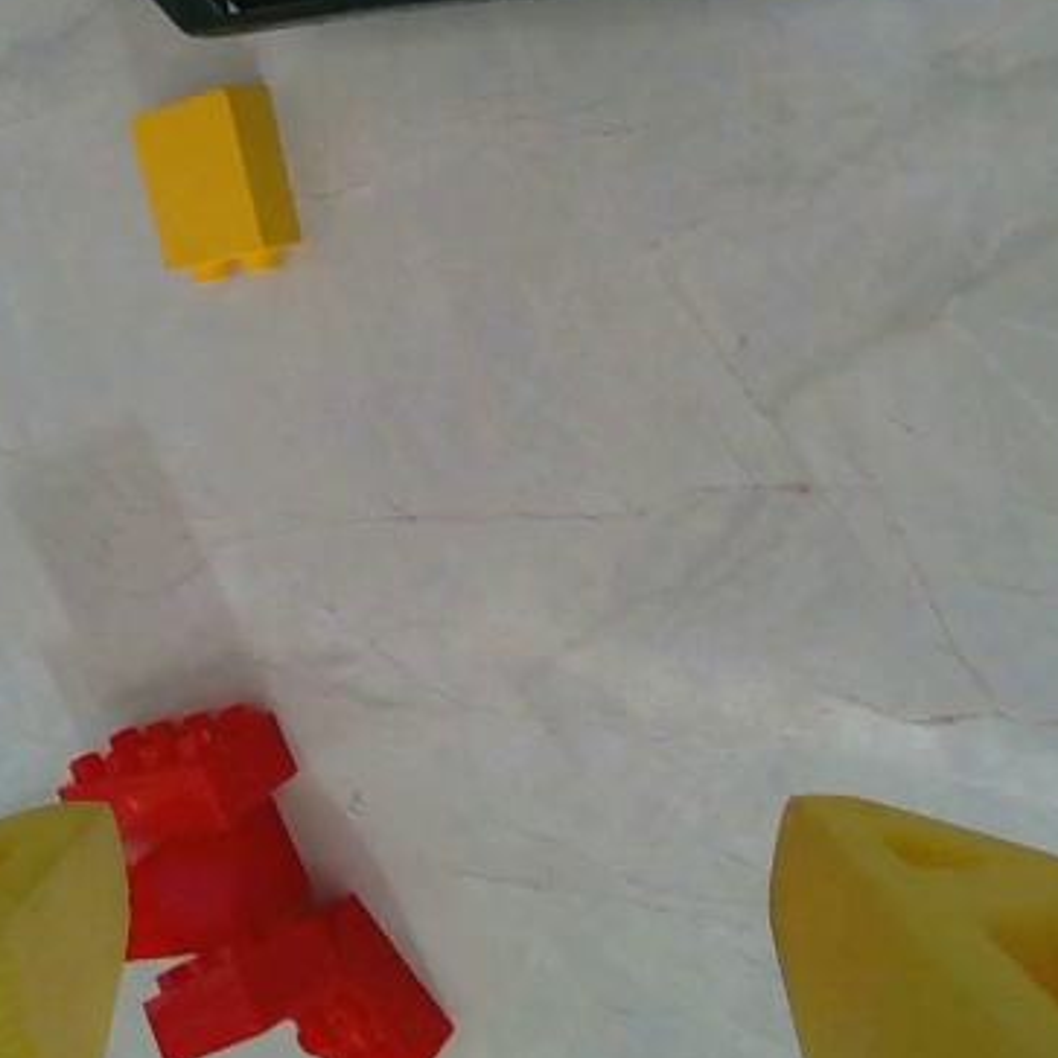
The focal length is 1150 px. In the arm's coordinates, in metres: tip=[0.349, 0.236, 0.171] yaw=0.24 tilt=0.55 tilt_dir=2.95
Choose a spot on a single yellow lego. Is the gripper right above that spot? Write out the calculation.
Single yellow lego: at (217, 182)
Spot straight below the gripper: (824, 435)
Gap right in the picture ≈ -0.136 m
Gap up in the picture ≈ 0.049 m
Picture right, in the arm's axes = (cos(yaw), sin(yaw)) = (cos(0.24), sin(0.24)) = (0.971, 0.238)
Picture up, in the arm's axes = (-sin(yaw), cos(yaw)) = (-0.238, 0.971)
Move = gap right · picture right + gap up · picture up = -0.136 · (0.971, 0.238) + 0.049 · (-0.238, 0.971) = (-0.144, 0.015) m
Target = tip + move = (0.349, 0.236) + (-0.144, 0.015) = (0.205, 0.251) m
Distance to move = √((-0.144)² + 0.015²) = 0.145 m
Lined up (within 0.02 m)? 0.145 ≥ 0.02, so no
